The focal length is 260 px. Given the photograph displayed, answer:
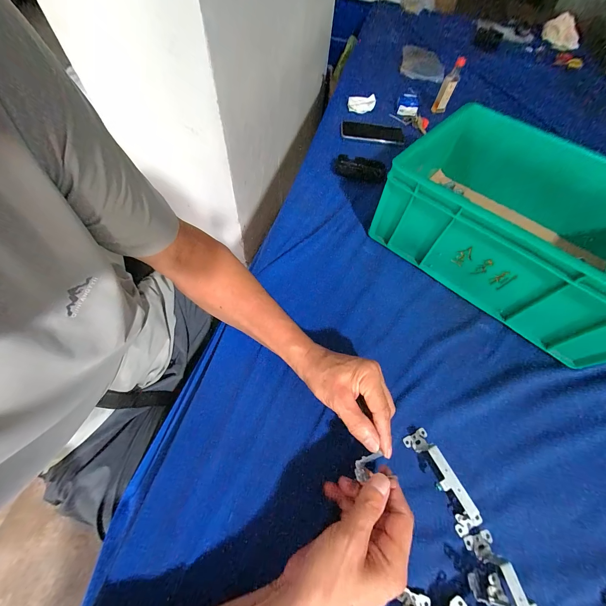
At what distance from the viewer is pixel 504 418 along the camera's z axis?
0.352 meters

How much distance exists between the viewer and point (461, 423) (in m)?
0.345

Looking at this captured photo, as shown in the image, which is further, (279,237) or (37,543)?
(37,543)

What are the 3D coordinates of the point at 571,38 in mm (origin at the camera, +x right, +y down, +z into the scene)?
(1207, -1186, 1164)

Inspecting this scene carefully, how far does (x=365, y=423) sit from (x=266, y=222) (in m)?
1.194

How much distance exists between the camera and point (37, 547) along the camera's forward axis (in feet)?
2.188

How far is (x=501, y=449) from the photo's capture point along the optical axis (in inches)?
13.13

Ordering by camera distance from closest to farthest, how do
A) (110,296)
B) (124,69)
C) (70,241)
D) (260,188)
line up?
(70,241), (110,296), (124,69), (260,188)

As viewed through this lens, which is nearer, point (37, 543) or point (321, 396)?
point (321, 396)

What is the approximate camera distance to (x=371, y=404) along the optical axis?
0.274 meters

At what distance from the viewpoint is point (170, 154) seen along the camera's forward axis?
0.790 metres

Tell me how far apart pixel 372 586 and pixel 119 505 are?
12.21 inches

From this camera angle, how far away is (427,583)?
263mm

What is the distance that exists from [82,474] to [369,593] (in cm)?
36.6

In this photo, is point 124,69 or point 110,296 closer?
point 110,296

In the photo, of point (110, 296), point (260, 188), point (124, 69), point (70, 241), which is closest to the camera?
point (70, 241)

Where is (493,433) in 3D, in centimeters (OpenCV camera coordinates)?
(25.2, 17.2, 34.2)

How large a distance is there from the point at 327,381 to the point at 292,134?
102.3cm

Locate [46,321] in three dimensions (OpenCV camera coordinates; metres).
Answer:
(-0.215, 0.015, 0.217)

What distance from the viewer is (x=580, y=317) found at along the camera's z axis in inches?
13.63

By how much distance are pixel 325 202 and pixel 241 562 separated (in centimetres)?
55.1

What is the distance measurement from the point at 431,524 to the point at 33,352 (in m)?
0.427

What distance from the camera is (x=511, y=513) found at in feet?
0.978
